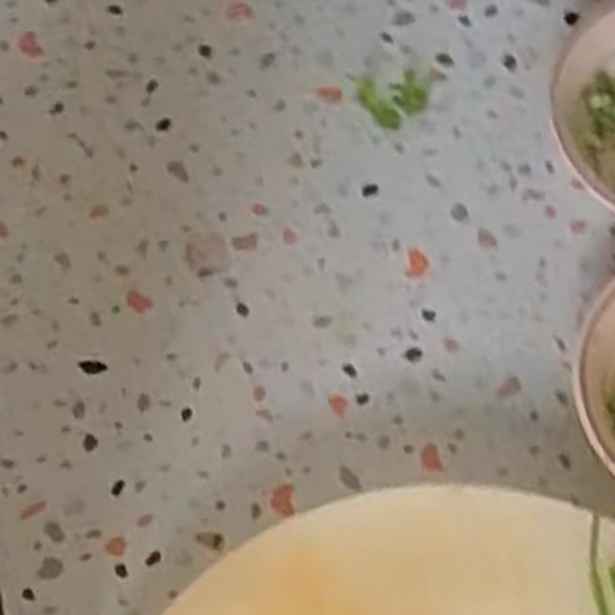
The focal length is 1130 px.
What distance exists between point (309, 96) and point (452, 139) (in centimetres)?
9.8

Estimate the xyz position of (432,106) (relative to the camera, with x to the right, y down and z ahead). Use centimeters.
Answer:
(8.2, -13.3, 76.3)

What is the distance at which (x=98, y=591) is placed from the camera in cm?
65.2

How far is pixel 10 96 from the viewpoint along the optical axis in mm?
754

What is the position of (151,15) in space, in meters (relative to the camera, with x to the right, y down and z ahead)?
(-0.106, -0.198, 0.776)

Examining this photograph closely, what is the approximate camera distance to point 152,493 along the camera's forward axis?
0.672 meters

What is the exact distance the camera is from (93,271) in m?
0.717

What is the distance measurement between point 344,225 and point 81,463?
22.5 cm

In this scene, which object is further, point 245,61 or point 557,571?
point 245,61

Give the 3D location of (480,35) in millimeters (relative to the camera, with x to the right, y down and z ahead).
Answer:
(116, -183, 780)

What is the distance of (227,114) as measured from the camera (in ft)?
2.483

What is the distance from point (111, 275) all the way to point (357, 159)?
0.178 meters

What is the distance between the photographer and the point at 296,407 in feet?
2.272

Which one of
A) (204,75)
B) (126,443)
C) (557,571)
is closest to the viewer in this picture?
(557,571)

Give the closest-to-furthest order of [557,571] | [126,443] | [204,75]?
[557,571] < [126,443] < [204,75]

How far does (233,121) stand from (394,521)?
29.4 cm

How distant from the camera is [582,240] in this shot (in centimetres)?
73.5

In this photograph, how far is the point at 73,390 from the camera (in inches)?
27.29

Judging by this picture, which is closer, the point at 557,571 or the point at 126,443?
the point at 557,571

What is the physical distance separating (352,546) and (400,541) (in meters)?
0.026

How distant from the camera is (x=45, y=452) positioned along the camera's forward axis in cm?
67.9

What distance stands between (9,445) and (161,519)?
10.4 cm
